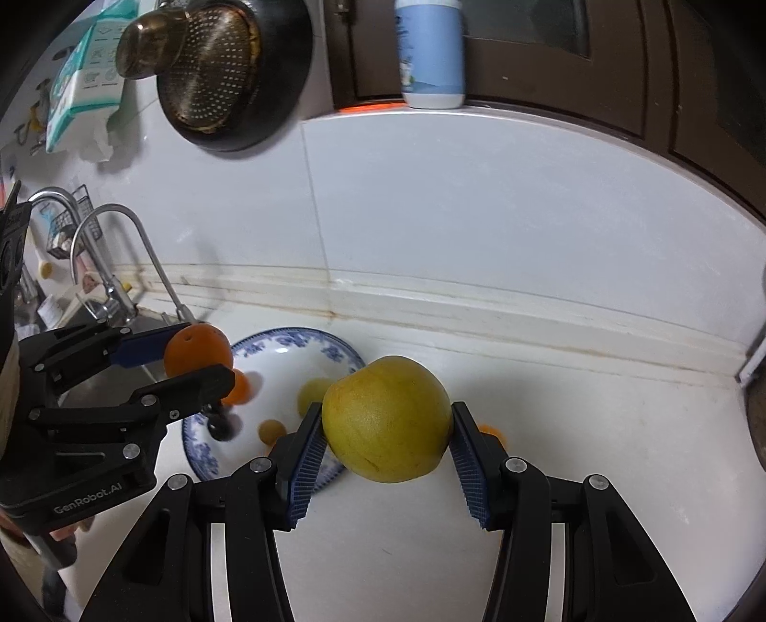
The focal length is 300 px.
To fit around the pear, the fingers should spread 0.05 m.
